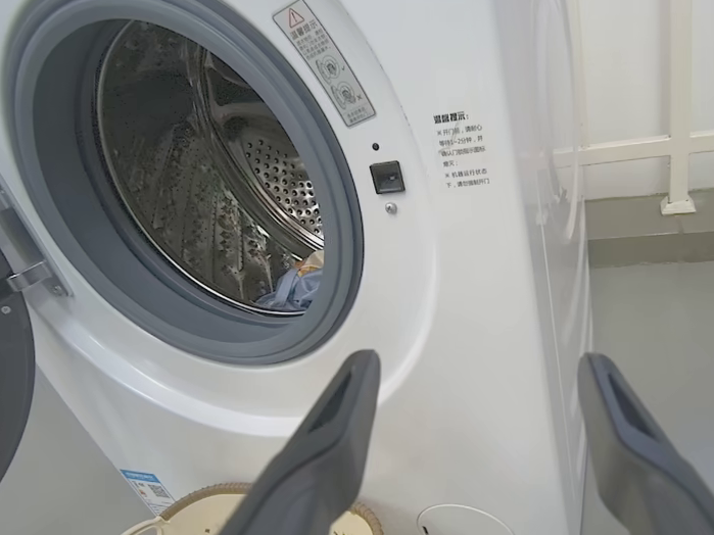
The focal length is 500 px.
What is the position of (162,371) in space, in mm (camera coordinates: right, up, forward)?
(-202, -112, 579)

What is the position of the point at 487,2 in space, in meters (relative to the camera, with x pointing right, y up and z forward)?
(0.069, 0.141, 0.258)

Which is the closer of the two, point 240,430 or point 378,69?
point 378,69

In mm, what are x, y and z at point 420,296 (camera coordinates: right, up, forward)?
(50, -23, 384)

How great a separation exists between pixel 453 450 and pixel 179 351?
29.9 centimetres

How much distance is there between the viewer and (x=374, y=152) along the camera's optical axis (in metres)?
0.348

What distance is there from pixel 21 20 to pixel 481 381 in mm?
442

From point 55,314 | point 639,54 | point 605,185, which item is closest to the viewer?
point 55,314

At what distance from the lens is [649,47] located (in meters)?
0.895

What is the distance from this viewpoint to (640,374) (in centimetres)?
69.6

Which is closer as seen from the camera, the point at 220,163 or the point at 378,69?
the point at 378,69

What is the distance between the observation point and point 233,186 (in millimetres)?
797

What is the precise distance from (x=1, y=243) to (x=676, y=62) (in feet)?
3.491

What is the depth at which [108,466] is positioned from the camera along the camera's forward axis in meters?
0.918

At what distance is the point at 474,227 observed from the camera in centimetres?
32.1

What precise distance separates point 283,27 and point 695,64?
0.938 meters

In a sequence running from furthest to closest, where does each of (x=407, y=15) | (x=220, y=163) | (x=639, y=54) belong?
(x=639, y=54)
(x=220, y=163)
(x=407, y=15)

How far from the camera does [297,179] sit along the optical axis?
2.651 feet

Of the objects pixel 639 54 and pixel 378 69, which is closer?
pixel 378 69

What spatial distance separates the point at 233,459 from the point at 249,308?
0.168 m

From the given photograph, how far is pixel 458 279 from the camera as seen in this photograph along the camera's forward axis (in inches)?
13.61

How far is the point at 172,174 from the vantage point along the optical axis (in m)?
0.690

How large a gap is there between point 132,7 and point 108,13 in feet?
0.076
